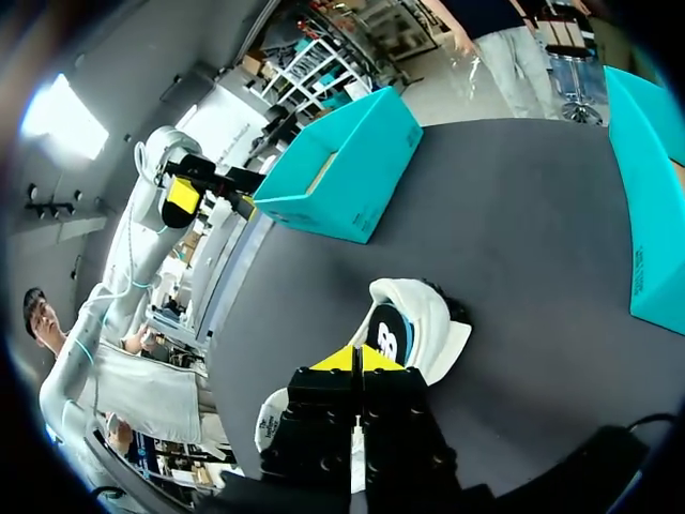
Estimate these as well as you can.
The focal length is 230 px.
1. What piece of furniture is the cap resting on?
Table
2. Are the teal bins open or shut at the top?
Open
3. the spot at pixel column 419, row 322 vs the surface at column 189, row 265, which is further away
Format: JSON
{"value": "surface at column 189, row 265"}
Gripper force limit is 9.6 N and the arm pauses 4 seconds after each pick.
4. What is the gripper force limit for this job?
9.6 N
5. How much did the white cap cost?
The photo can't show what the cap cost.
